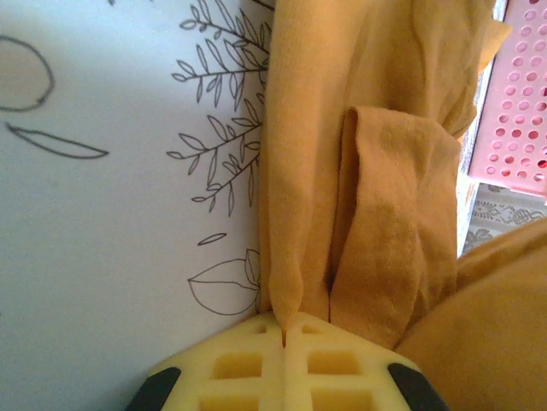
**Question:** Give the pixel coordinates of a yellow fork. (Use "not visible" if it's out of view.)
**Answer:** not visible

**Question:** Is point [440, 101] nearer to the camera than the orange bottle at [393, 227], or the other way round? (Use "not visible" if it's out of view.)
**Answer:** not visible

